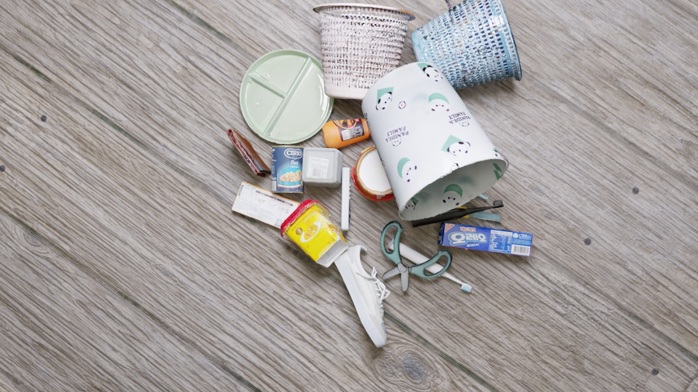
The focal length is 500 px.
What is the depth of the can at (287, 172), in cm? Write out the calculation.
Opposite edges: (287, 145), (287, 192)
True size across the view: about 11.1 cm
Size in the image = 192 - 145 = 47 px
Distance from the camera = focal length * true size / size in the image = 500 * 11.1 / 47 = 118.1 cm
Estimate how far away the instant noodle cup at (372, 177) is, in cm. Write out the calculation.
Opposite edges: (365, 148), (385, 201)
True size across the view: about 13.0 cm
Size in the image = sqrt((385 - 365)^2 + (201 - 148)^2) = 57 px
Distance from the camera = focal length * true size / size in the image = 500 * 13.0 / 57 = 114.0 cm
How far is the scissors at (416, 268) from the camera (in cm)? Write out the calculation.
Opposite edges: (382, 229), (448, 268)
True size across the view: about 18.0 cm
Size in the image = sqrt((448 - 382)^2 + (268 - 229)^2) = 77 px
Distance from the camera = focal length * true size / size in the image = 500 * 18.0 / 77 = 116.9 cm
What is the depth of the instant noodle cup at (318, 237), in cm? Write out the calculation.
Opposite edges: (293, 212), (338, 256)
True size across the view: about 14.6 cm
Size in the image = sqrt((338 - 293)^2 + (256 - 212)^2) = 63 px
Distance from the camera = focal length * true size / size in the image = 500 * 14.6 / 63 = 115.9 cm
